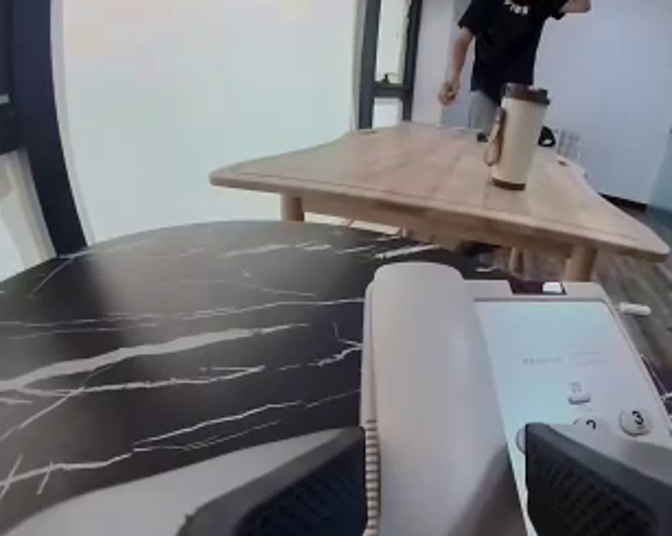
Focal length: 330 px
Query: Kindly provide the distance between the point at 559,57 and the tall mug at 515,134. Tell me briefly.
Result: That's roughly 10.5 feet.
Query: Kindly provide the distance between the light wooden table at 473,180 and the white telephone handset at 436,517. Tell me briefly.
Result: That's roughly 2.0 feet.
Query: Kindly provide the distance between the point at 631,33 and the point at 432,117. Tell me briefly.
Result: That's roughly 7.5 feet.
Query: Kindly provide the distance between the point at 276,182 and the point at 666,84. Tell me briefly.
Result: That's roughly 12.8 feet.
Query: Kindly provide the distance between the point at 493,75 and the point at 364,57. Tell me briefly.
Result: That's roughly 2.4 feet.
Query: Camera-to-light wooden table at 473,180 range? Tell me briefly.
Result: Roughly 1.9 feet.
